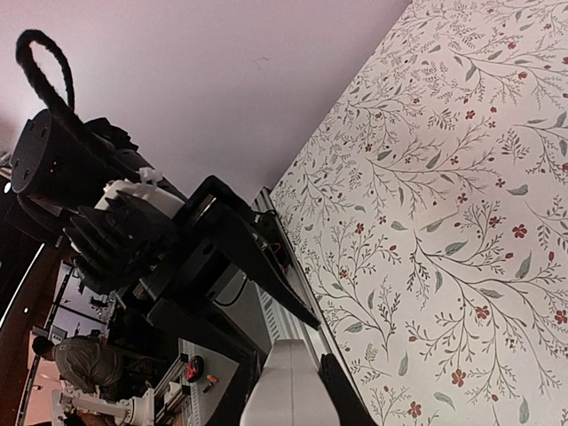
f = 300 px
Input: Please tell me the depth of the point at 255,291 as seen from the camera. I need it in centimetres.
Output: 65.3 centimetres
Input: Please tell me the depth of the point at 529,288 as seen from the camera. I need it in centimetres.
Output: 22.8 centimetres
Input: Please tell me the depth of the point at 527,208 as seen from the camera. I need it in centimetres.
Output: 26.0 centimetres
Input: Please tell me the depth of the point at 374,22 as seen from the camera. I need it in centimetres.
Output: 68.1 centimetres
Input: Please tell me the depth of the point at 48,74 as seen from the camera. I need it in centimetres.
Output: 53.7 centimetres
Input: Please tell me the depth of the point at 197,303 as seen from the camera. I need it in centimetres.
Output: 18.3 centimetres
